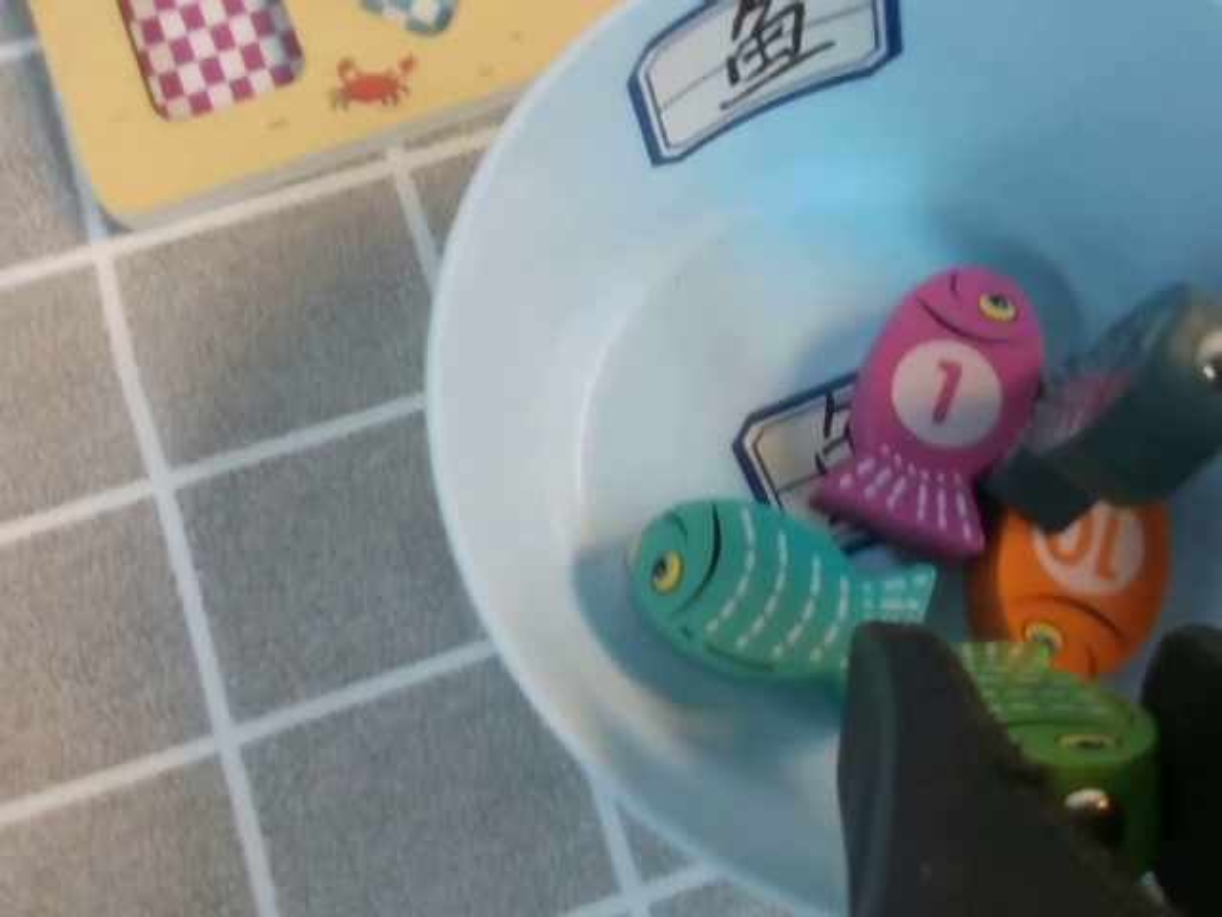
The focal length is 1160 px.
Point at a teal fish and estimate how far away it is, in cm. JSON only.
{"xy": [755, 583], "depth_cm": 15.1}
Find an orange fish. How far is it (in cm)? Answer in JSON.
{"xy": [1079, 575], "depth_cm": 15.4}
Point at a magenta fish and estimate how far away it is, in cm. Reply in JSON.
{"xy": [936, 409], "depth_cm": 15.9}
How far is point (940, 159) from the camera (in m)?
0.17
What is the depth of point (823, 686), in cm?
15.3
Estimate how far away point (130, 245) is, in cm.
18.0
